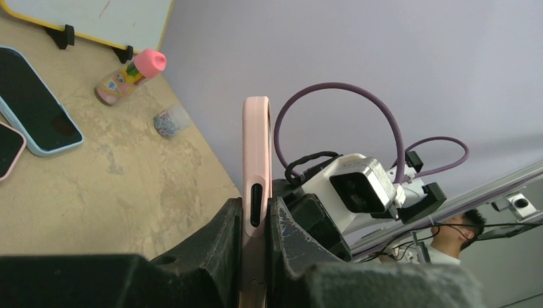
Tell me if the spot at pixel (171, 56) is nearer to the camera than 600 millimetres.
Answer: no
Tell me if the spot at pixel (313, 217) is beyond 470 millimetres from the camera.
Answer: no
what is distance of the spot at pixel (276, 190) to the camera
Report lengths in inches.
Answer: Approximately 12.8 inches.
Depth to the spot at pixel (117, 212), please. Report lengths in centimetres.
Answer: Estimated at 40.7 centimetres.
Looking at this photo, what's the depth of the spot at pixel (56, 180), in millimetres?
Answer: I'd estimate 348 millimetres.
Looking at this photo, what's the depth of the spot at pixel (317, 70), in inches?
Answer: Roughly 28.6 inches from the viewpoint.
